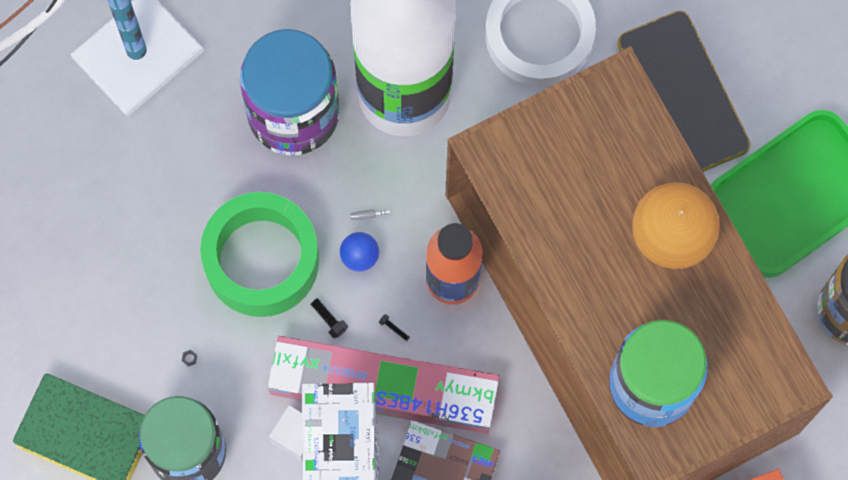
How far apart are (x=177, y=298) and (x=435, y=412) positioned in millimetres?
262

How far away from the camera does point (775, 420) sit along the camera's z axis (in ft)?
6.528

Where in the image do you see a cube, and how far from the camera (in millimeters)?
(289, 433), 2137 millimeters

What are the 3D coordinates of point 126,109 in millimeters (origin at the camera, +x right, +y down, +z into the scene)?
(-274, -120, 2229)

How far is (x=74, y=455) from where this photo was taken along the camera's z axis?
83.92 inches

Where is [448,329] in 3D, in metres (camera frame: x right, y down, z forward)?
(0.022, 0.081, 2.194)

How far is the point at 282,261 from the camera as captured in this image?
2209 millimetres

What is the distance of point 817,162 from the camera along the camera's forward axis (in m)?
2.231

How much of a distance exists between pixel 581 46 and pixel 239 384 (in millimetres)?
442

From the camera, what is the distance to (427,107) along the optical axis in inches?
85.43

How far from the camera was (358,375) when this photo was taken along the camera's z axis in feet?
7.038

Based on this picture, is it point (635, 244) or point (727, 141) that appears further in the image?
point (727, 141)

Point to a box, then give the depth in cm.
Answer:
(392, 382), 214.4 cm

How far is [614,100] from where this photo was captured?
2057 millimetres

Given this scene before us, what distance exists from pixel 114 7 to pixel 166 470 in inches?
15.87

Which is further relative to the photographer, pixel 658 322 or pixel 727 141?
pixel 727 141

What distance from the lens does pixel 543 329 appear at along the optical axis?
2.189 metres

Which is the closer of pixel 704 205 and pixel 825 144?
pixel 704 205

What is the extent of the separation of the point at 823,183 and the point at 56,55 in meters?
0.720
